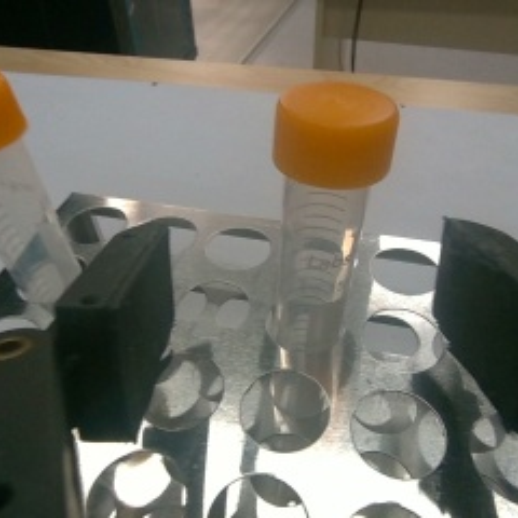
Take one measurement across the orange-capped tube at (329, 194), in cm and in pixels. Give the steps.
Actual size ≈ 5.1 cm
Edge pixels: (314, 350), (341, 82)
Apparent size = √((341 - 314)² + (350 - 82)²) = 269 px
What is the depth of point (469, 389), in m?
0.085
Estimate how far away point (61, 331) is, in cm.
7.0
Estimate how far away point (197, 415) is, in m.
0.081
